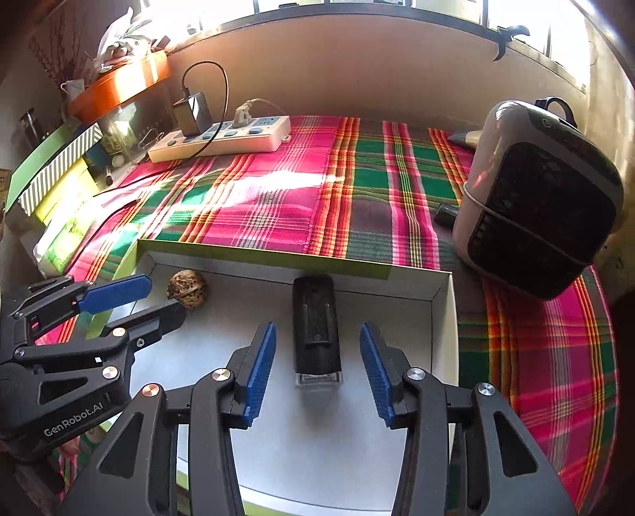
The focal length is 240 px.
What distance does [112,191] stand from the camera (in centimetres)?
31.1

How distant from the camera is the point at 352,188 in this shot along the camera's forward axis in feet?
0.77

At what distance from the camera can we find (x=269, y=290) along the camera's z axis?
17.0 centimetres

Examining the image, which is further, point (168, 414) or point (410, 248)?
point (410, 248)

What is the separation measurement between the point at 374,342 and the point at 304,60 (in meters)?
0.48

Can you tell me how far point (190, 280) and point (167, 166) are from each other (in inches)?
11.32

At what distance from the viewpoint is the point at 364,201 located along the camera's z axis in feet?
0.71

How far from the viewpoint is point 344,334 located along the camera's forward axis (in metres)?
0.15

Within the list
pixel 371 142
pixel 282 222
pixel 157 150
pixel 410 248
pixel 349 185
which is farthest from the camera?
pixel 157 150

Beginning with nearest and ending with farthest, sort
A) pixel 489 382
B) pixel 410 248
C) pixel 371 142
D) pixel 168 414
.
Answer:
pixel 168 414 < pixel 489 382 < pixel 410 248 < pixel 371 142

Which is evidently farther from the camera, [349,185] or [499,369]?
[349,185]

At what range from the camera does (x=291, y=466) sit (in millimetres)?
103

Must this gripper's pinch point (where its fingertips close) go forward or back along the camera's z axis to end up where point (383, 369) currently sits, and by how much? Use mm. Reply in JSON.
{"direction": "back", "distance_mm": 50}

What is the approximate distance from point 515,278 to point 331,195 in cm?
17.9

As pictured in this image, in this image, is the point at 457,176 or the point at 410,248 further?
the point at 457,176

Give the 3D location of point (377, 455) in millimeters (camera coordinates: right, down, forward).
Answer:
(35, 106, 103)

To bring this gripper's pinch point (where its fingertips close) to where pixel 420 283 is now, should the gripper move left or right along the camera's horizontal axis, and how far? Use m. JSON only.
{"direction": "right", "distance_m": 0.063}

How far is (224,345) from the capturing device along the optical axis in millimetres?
149

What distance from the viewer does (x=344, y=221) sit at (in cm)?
20.7

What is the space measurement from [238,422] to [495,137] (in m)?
0.18

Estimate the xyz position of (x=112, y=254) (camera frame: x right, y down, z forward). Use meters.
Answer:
(-0.239, -0.014, 0.215)

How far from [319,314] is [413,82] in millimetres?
429

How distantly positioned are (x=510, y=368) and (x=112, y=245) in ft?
1.36

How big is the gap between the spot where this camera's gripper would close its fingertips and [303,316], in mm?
12

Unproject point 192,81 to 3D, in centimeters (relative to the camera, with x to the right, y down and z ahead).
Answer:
(-27.5, -41.5, 37.7)

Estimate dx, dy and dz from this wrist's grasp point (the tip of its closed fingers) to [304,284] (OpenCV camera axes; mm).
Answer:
(-7, -25, 18)

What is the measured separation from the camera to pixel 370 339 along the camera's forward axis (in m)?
0.10
